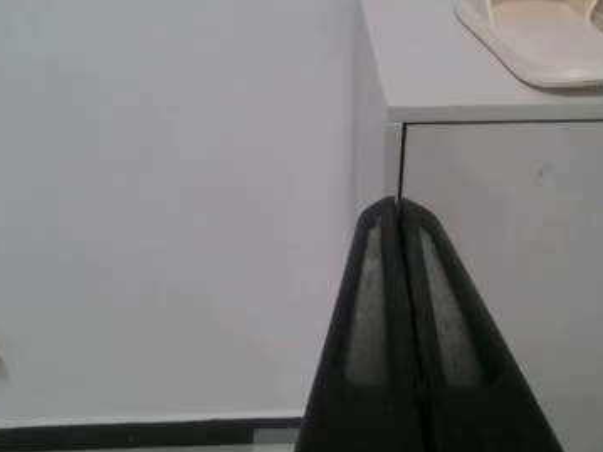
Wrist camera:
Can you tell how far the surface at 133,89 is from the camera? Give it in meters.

about 0.639 m

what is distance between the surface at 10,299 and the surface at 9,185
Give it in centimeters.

about 19.7 cm

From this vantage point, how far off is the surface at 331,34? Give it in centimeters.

about 59.4 cm

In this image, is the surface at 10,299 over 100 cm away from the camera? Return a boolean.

false

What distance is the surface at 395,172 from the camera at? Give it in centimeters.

about 33.2 cm

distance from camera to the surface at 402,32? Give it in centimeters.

about 41.6 cm

